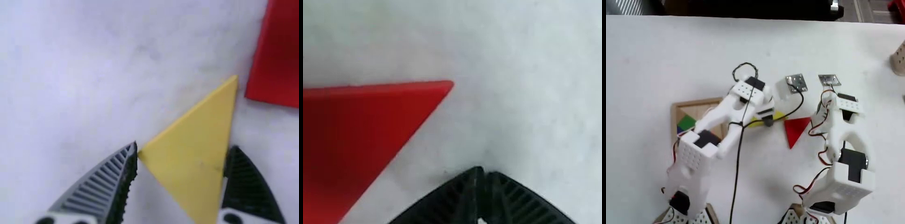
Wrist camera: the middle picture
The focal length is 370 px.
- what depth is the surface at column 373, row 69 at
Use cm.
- 10.8 cm
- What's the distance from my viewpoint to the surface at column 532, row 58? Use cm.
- 9.9 cm
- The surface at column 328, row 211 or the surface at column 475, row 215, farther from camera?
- The surface at column 328, row 211
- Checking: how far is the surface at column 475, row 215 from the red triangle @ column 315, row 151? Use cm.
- 5.2 cm
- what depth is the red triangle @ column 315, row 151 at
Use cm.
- 11.8 cm
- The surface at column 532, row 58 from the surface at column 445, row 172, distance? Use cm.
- 4.5 cm
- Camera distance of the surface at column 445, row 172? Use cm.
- 11.6 cm
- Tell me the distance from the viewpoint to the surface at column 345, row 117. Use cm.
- 11.3 cm
